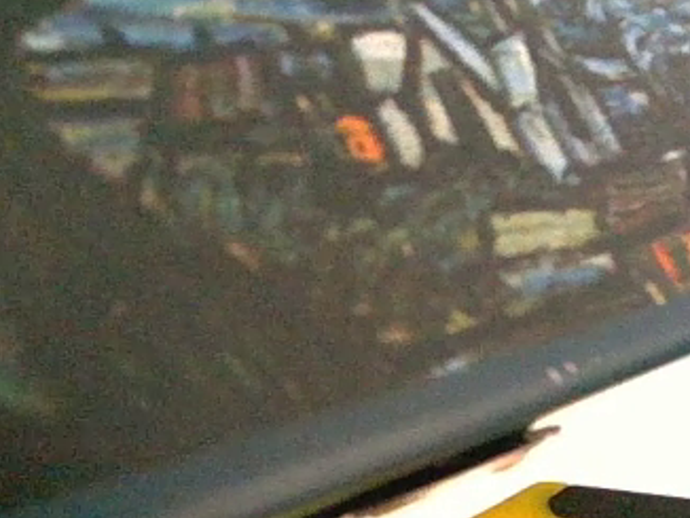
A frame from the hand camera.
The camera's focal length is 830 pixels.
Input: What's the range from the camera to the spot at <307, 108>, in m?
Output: 0.062 m
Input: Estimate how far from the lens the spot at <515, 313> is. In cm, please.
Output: 6.9 cm
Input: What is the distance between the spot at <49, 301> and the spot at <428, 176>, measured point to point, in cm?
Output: 3.1 cm
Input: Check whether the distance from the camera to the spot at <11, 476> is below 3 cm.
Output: No
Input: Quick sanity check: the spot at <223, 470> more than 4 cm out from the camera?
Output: Yes
